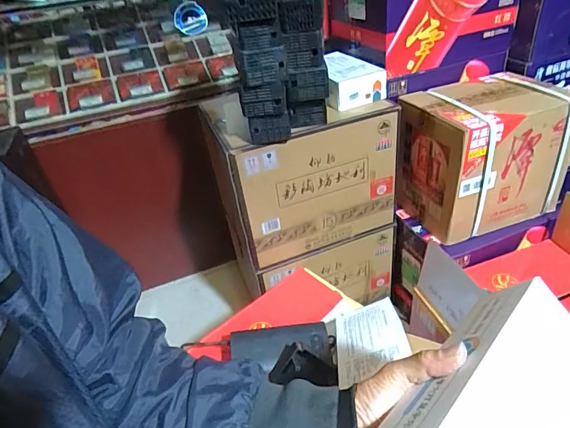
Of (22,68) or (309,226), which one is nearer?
(309,226)

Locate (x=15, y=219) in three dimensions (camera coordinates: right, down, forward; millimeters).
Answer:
(-162, 3, 244)

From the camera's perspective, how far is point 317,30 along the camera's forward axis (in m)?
0.689

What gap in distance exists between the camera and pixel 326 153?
0.829 meters

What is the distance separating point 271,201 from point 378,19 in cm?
65.8

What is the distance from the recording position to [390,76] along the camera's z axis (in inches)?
34.51

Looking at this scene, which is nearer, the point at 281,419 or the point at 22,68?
the point at 281,419

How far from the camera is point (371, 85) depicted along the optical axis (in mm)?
839

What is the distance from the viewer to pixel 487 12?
34.35 inches

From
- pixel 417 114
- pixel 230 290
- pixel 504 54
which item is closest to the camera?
pixel 417 114

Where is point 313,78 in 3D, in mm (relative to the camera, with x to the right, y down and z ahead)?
(54, -251, 729)

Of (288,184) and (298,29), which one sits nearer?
(298,29)

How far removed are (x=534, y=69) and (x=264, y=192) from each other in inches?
28.46

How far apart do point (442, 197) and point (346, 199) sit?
213 millimetres

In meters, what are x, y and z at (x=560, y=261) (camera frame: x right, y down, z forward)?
(0.627, 0.108, 0.870)

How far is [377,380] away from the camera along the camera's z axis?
31.6 cm

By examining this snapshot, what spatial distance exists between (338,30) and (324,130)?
36.1cm

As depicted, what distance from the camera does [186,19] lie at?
952 millimetres

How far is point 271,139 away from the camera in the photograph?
0.756 meters

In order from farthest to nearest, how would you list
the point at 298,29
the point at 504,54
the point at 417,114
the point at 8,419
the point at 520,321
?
the point at 504,54, the point at 417,114, the point at 298,29, the point at 520,321, the point at 8,419

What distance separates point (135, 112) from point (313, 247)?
1.900 feet

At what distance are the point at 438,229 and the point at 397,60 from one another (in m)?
0.398

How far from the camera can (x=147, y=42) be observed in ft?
3.698
